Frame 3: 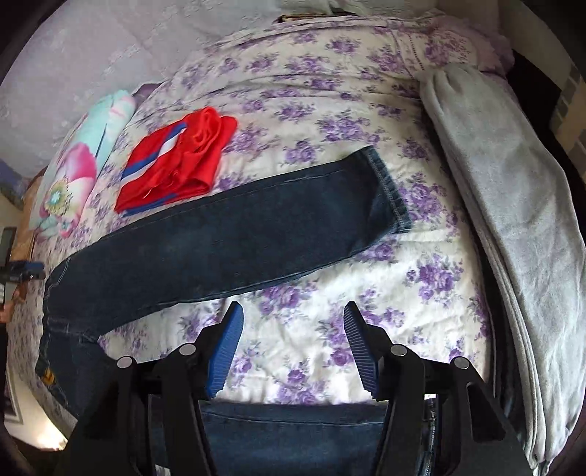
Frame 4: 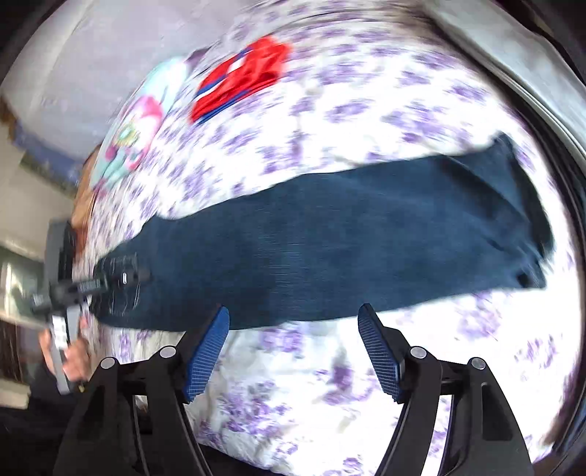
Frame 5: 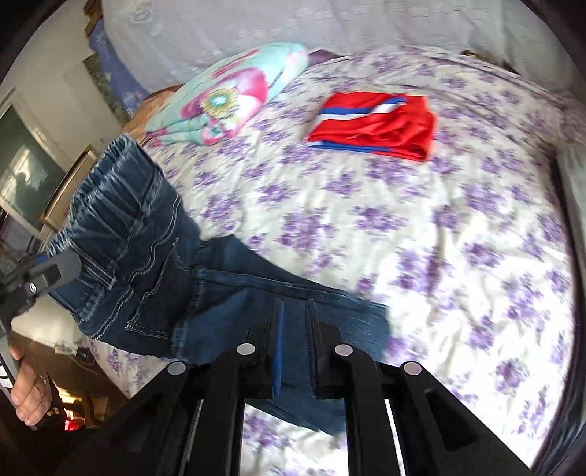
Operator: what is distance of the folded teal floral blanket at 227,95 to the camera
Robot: 40.3 cm
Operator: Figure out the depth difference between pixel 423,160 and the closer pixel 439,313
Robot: 9.8 cm
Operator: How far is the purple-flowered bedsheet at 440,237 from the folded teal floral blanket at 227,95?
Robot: 49.7 cm
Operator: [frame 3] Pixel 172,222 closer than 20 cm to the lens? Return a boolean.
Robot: false
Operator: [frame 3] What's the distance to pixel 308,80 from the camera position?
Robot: 30.9 cm
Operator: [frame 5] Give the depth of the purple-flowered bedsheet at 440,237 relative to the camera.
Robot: 24.4 cm
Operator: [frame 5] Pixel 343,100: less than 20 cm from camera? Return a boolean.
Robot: false
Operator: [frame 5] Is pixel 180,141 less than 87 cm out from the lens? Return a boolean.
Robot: true
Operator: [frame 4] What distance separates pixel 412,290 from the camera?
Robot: 15.5 cm
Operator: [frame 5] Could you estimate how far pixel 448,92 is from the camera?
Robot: 31.9 cm
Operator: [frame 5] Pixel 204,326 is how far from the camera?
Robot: 24.0 cm
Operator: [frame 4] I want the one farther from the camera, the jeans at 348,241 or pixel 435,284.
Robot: the jeans at 348,241
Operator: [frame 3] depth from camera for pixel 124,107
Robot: 41.5 cm
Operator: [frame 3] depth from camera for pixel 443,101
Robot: 20.4 cm
